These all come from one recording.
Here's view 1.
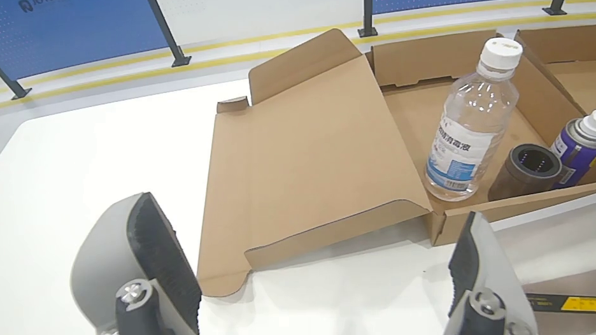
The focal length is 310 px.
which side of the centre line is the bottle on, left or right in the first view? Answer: Right.
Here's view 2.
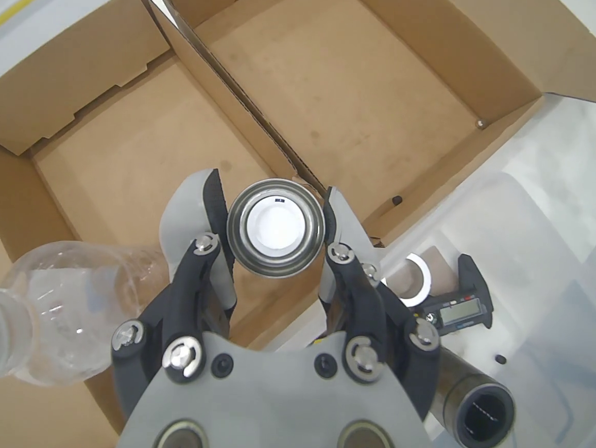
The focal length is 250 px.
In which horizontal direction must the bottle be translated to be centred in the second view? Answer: Right.
